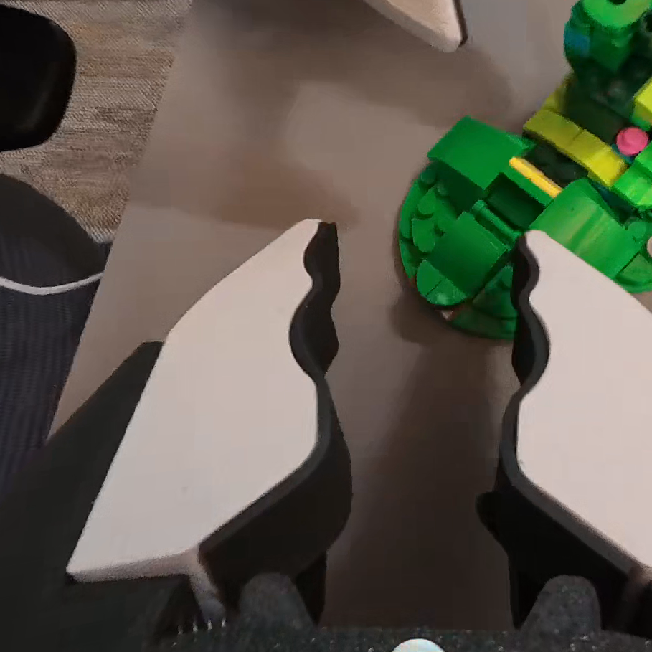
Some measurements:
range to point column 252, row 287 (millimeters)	108
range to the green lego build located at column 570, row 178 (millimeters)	147
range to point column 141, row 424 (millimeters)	84
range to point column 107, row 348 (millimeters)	198
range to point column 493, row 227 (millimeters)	148
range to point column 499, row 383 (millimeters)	153
